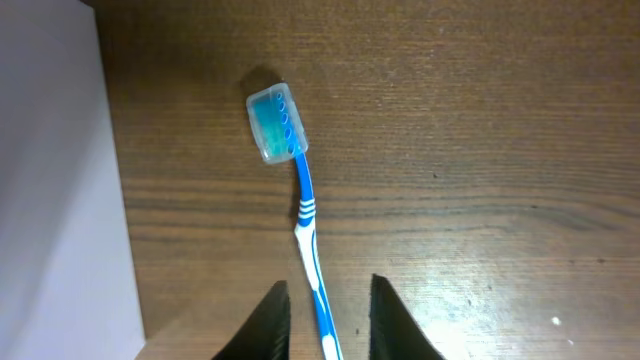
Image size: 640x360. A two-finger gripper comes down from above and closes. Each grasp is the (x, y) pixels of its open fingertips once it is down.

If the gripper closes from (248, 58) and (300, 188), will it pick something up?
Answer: Yes

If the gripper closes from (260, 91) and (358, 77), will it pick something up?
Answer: No

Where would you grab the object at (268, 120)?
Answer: [[235, 138], [320, 110]]

